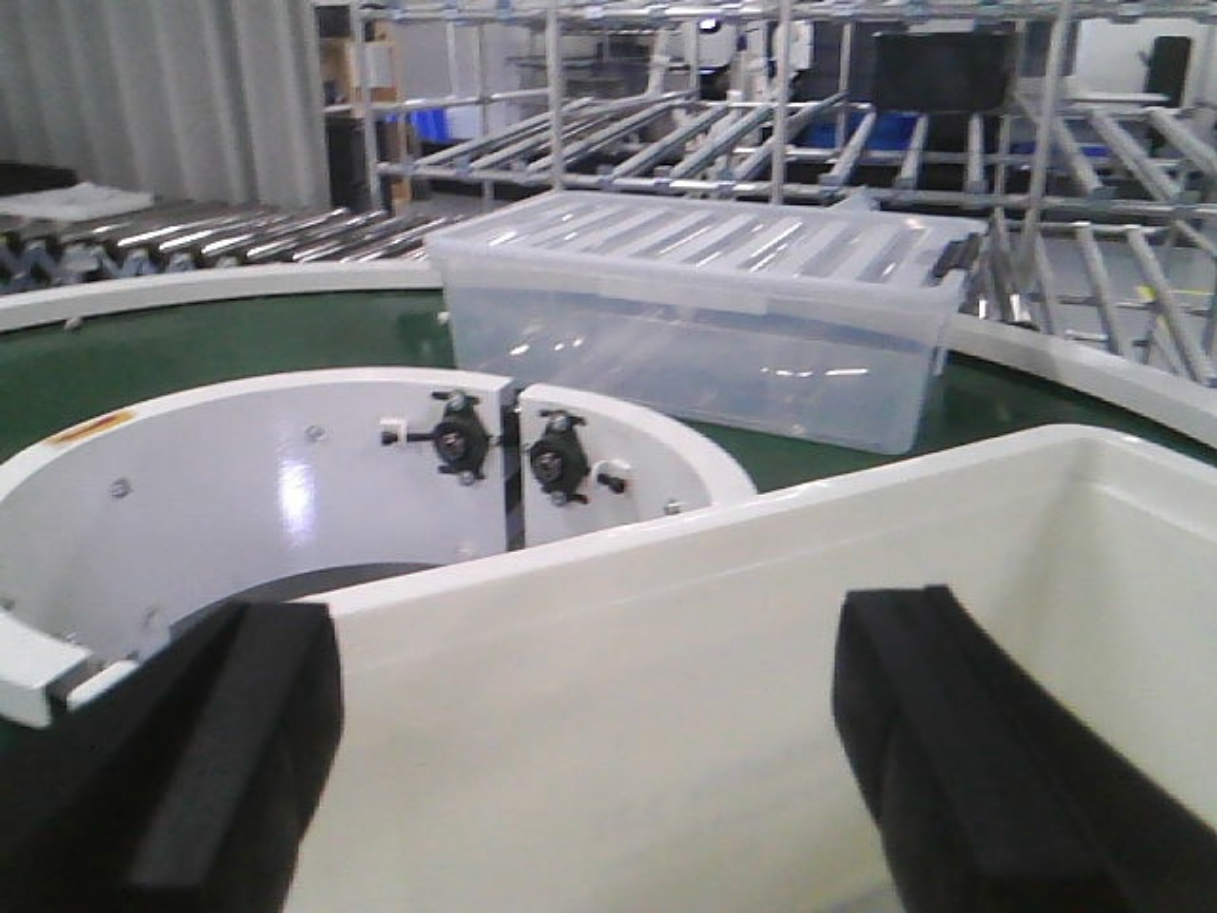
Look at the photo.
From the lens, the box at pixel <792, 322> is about 91cm away.
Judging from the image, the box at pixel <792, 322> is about 54cm long.
